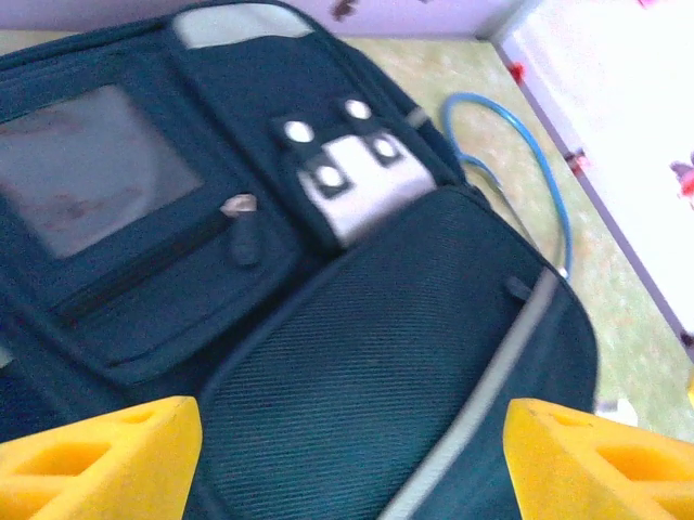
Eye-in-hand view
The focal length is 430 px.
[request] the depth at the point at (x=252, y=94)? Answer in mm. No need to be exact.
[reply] 262 millimeters
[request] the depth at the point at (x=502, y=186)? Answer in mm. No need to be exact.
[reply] 518 millimeters
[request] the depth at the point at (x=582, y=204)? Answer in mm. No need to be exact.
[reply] 592 millimeters
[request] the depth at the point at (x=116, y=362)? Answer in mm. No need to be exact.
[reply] 182 millimeters
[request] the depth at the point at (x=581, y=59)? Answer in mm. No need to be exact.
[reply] 612 millimeters
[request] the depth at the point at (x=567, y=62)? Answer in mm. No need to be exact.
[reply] 627 millimeters
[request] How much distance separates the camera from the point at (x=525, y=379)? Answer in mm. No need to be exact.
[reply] 237 millimeters
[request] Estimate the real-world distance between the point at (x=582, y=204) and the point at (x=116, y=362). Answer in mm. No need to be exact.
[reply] 606 millimeters
